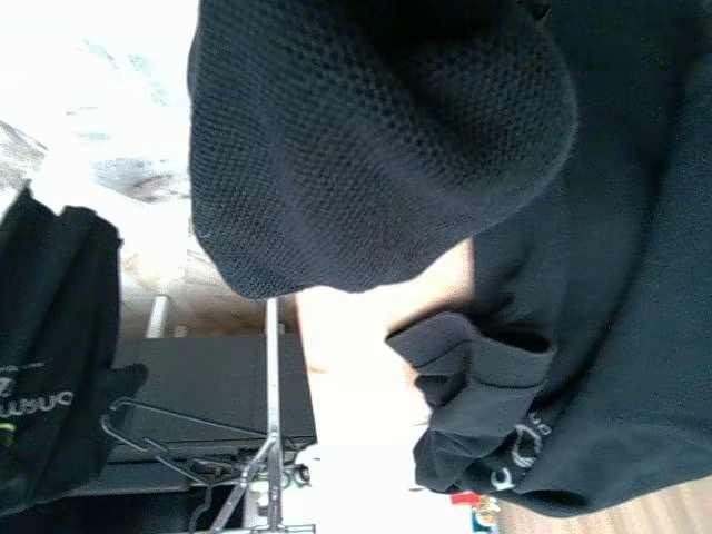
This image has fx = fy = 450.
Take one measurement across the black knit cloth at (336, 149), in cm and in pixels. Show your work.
Real size: about 6.3 cm
Endpoints: (191, 149), (567, 149)
Size in pixels = 567 - 191 = 376 px
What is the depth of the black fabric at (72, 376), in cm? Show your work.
Real size: about 54.0 cm
Endpoints: (72, 208), (72, 487)
Size in pixels = 487 - 208 = 279 px
Depth = focal length * real size / size in pixels = 450 * 54.0 / 279 = 87.1 cm
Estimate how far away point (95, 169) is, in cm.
108.1
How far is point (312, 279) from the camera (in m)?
0.089
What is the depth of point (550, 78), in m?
0.064
